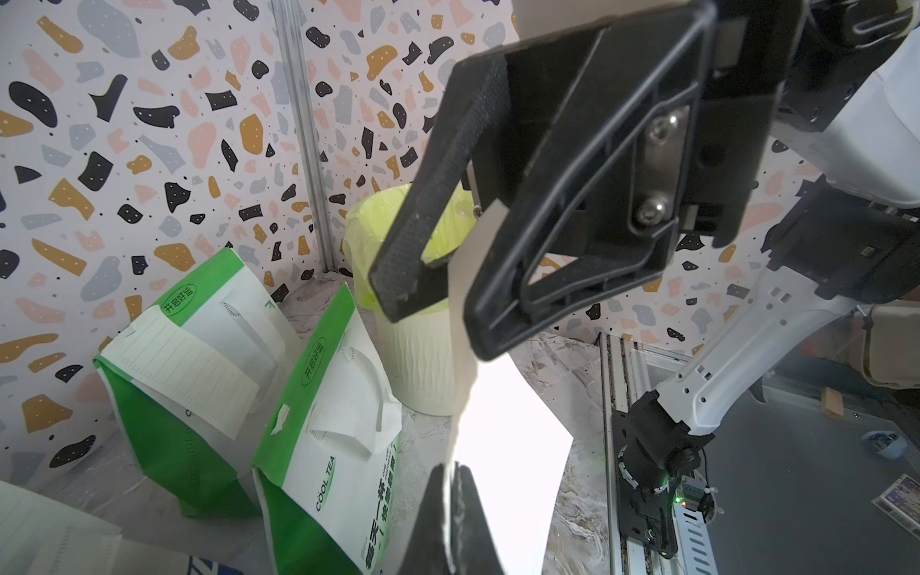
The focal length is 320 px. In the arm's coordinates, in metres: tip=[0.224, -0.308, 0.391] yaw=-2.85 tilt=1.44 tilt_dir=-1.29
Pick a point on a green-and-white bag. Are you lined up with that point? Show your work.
Green-and-white bag: pixel (324, 470)
Where the gripper would land if it went straight down: (454, 482)
Gap right in the picture: about -0.098 m
Gap up in the picture: about 0.097 m
Picture right, in the arm's axes = (cos(yaw), sin(yaw)) = (cos(-2.85), sin(-2.85)) = (-0.958, -0.287)
Picture up, in the arm's axes = (-sin(yaw), cos(yaw)) = (0.287, -0.958)
Move = gap right * picture right + gap up * picture up = -0.098 * (-0.958, -0.287) + 0.097 * (0.287, -0.958) = (0.122, -0.065) m
New position = tip + move = (0.224, -0.308) + (0.122, -0.065) = (0.346, -0.373) m
Length of the move = sqrt(0.122^2 + (-0.065)^2) = 0.138 m
Lined up (within 0.02 m)? 0.138 >= 0.02, so no
